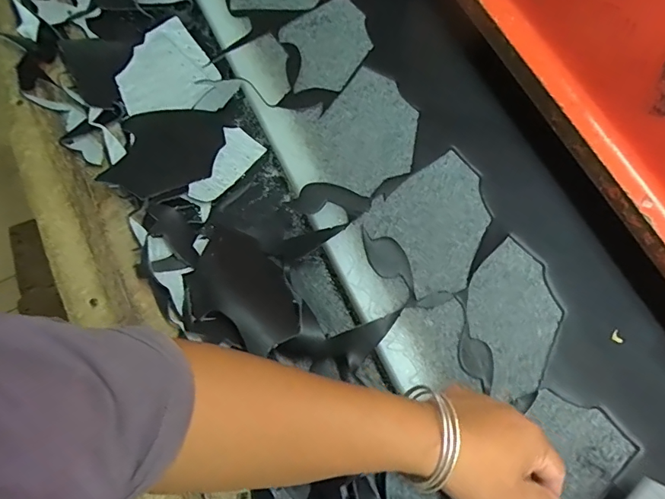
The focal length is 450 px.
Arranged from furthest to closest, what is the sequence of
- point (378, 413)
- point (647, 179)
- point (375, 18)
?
point (375, 18) > point (647, 179) > point (378, 413)

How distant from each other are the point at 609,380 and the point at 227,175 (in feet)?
1.34

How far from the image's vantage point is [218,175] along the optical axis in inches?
18.56

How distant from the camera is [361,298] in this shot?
0.41m

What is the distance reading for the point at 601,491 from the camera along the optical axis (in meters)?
0.37

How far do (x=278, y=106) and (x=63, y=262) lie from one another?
25.2 centimetres

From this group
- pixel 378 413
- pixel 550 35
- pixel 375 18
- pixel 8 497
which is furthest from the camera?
pixel 375 18

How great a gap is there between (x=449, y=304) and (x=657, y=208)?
18.6cm

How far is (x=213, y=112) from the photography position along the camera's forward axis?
1.642 ft

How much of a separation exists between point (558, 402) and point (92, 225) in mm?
447

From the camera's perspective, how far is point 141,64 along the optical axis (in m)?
0.49

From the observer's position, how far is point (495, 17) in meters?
0.44

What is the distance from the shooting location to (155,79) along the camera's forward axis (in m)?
0.50

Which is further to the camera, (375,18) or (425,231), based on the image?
(375,18)

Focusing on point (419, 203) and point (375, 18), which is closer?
point (419, 203)

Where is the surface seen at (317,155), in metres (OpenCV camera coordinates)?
(-0.015, -0.095, 0.459)

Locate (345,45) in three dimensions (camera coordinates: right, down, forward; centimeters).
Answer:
(1.5, -22.9, 50.7)

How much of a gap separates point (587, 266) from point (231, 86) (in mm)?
407

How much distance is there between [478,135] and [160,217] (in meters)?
0.33

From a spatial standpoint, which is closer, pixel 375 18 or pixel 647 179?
pixel 647 179

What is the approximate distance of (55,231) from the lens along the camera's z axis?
389 mm

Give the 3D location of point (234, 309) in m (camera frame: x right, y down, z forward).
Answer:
(-0.088, 0.054, 0.407)

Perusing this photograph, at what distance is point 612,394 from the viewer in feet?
1.28
